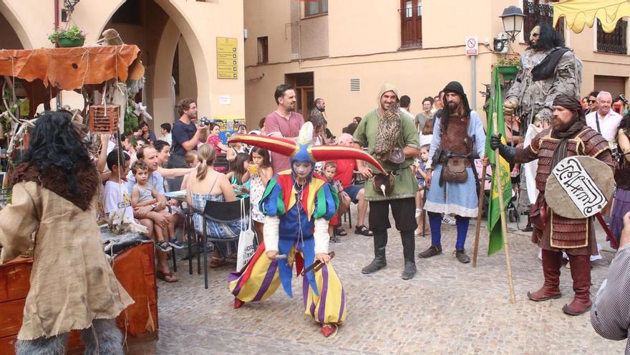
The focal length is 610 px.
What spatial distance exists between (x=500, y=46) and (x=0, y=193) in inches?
497

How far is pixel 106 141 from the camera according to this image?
188 inches

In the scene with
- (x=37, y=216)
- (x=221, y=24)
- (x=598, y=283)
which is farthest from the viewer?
(x=221, y=24)

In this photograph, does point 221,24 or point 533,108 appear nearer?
point 533,108

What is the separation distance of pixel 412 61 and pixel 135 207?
38.4ft

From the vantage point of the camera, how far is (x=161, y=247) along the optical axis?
628 cm

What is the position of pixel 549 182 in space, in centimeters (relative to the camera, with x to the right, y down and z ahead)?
(191, 4, 495)

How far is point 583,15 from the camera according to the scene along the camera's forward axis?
8625 millimetres

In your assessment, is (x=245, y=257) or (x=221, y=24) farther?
(x=221, y=24)

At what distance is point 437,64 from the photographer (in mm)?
16016

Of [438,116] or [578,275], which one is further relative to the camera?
[438,116]

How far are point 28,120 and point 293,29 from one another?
1446cm

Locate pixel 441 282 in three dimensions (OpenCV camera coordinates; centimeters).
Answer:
(124, 103, 594)

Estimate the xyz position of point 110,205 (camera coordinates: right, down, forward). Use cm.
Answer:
(-191, 26, 567)

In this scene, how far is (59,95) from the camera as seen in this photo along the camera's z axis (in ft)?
19.5

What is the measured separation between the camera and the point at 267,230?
15.7 ft

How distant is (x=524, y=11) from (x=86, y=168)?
14.9 metres

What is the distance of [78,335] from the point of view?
155 inches

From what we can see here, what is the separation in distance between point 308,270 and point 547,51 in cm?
449

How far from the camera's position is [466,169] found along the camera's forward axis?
6555mm

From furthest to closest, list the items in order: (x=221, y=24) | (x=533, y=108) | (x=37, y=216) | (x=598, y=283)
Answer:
(x=221, y=24), (x=533, y=108), (x=598, y=283), (x=37, y=216)

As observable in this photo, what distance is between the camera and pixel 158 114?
1666cm

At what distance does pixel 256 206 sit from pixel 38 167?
3528mm
